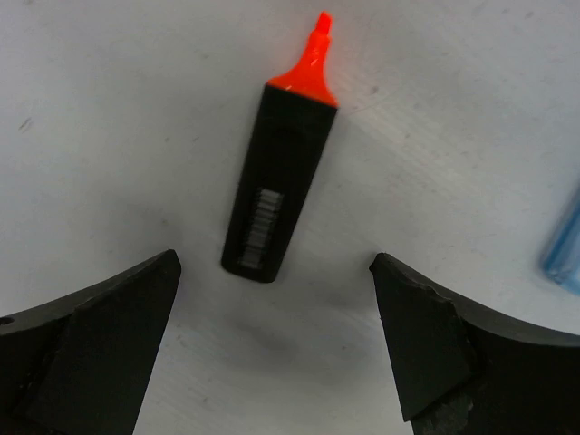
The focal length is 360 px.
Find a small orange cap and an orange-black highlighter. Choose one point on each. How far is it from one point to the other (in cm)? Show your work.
Small orange cap: at (304, 79), depth ≈ 12.1 cm
Orange-black highlighter: at (299, 108), depth ≈ 12.1 cm
Difference across the image ≈ 1.0 cm
Depth difference = 12.1 - 12.1 = 0.0 cm
Straight-line distance = √(difference across the image² + depth difference²) = √(1.0² + 0.0²) = 1.0 cm
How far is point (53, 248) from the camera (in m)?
0.155
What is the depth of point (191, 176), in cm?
14.4
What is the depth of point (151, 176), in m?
0.145
